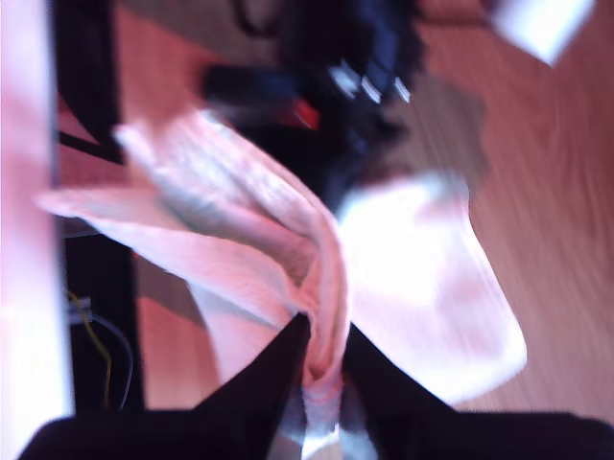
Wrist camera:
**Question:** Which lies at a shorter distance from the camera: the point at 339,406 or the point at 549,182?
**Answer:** point at 339,406

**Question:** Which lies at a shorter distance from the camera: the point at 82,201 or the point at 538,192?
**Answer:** point at 82,201

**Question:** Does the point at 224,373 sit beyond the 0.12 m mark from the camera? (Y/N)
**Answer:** Y.

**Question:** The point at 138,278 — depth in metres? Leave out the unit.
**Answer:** 0.210

